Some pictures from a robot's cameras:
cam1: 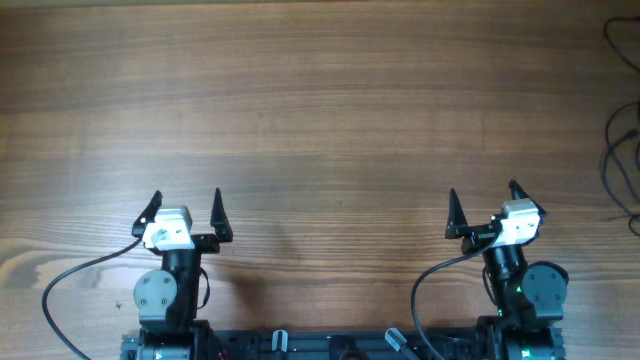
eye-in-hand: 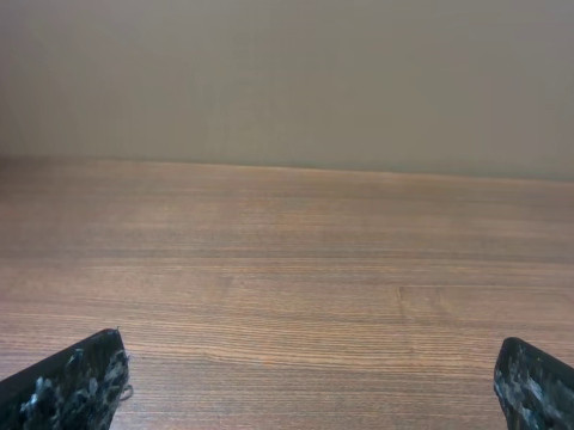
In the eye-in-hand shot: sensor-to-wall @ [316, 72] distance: 0.565 metres
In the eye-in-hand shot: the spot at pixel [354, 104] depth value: 0.582 metres
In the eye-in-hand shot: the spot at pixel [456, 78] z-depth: 0.548 metres
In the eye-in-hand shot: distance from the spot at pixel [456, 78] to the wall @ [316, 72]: 0.205 metres
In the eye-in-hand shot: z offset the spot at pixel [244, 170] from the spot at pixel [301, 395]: 0.346 metres
